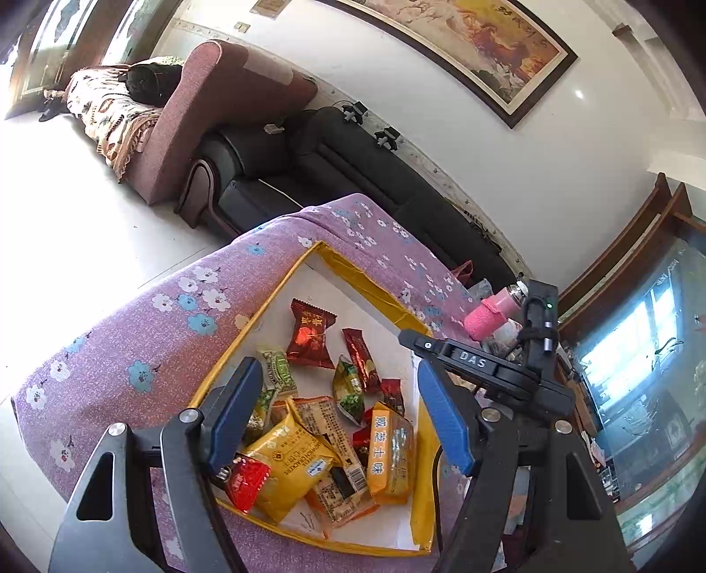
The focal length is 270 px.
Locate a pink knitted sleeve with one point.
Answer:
[488,315]

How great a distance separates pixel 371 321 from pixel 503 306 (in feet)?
1.291

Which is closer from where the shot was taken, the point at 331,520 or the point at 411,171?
the point at 331,520

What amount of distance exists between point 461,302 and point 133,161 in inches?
65.05

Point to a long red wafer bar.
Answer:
(362,359)

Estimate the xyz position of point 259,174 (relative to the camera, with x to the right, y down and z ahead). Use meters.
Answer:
(-0.399, -0.572, 1.238)

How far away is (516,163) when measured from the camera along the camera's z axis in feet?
4.614

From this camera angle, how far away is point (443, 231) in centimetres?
156.6

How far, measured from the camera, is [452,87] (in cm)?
130.8

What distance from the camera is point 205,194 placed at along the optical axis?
3.912ft

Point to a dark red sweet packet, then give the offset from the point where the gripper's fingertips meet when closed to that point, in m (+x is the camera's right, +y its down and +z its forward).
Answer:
[311, 335], offset (-0.026, 0.009, 0.122)

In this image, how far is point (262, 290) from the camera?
0.930ft

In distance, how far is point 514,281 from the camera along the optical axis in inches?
62.96

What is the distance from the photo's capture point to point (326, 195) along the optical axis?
148.2 centimetres

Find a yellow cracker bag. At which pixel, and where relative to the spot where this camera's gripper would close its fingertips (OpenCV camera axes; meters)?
(287, 467), offset (-0.034, 0.082, 0.017)

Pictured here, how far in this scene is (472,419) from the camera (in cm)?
6.7

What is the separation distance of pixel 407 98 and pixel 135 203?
1.769 m

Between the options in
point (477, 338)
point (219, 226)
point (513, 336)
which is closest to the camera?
point (477, 338)

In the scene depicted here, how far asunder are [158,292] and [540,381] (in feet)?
1.039

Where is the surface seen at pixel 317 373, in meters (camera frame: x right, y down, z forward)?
(-0.022, 0.086, 0.266)

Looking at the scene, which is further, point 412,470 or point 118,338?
point 412,470
